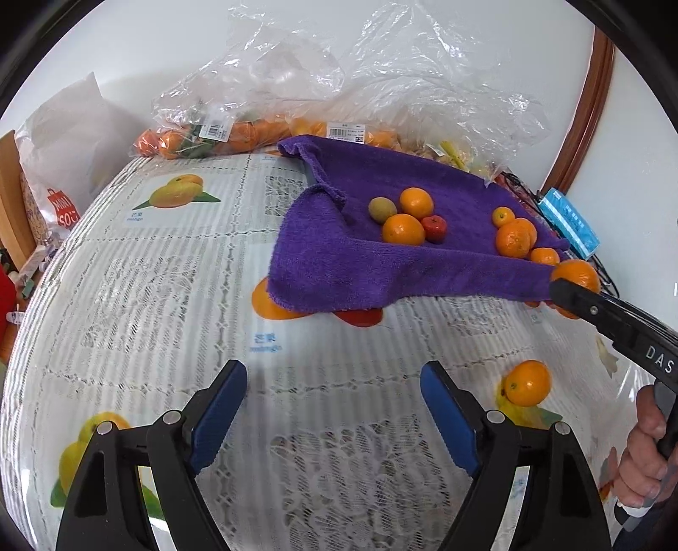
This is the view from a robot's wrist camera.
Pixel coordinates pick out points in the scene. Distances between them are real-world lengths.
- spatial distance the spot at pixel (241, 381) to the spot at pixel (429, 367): 8.3 centimeters
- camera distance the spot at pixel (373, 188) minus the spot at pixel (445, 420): 18.9 centimeters
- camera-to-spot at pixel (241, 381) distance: 10.6 centimeters
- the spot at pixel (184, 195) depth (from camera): 20.5 centimeters
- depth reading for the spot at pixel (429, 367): 10.5 centimeters
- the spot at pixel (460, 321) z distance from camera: 17.5 centimeters
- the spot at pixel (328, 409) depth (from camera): 11.7 centimeters
